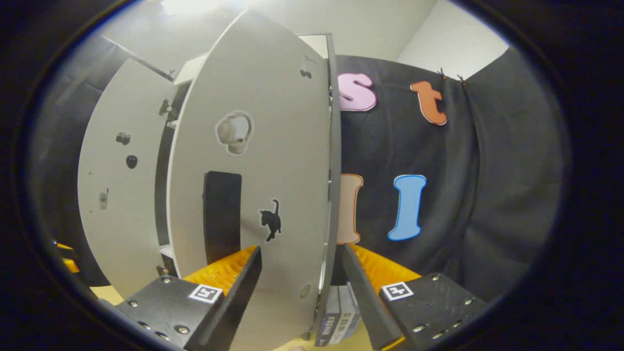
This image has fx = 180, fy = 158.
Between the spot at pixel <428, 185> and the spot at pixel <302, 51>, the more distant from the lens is the spot at pixel <428, 185>.
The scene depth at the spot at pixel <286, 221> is 23.4 cm.
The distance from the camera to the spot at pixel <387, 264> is 10.1 cm.
